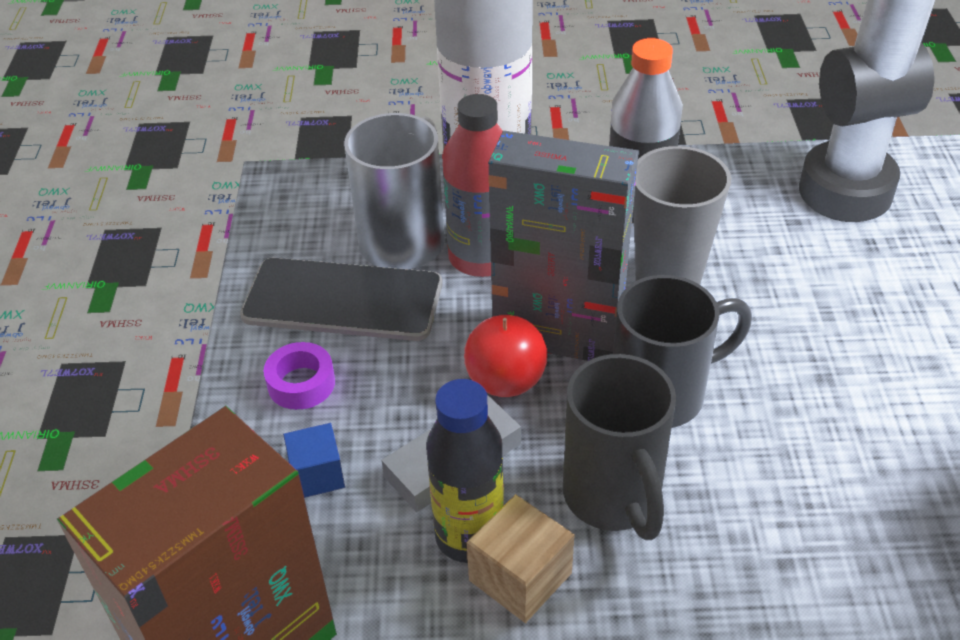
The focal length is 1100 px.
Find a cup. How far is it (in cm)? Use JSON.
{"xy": [677, 226], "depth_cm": 80.1}
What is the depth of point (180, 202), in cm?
244.4
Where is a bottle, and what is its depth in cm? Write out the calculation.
Pixel: (463, 466)
Edge pixels: (428, 473), (502, 467)
Apparent size = sqrt((502 - 428)^2 + (473 - 467)^2) = 74 px
Actual size: about 4.5 cm
Depth = focal length * actual size / apparent size = 1100 * 4.5 / 74 = 66.9 cm
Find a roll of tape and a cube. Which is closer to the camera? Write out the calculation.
Roll of tape: pixel (303, 390), depth: about 79.7 cm
Cube: pixel (520, 557), depth: about 66.2 cm
Depths: 66.2 < 79.7
Closer: cube
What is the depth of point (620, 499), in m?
0.70
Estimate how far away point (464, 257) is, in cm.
89.3
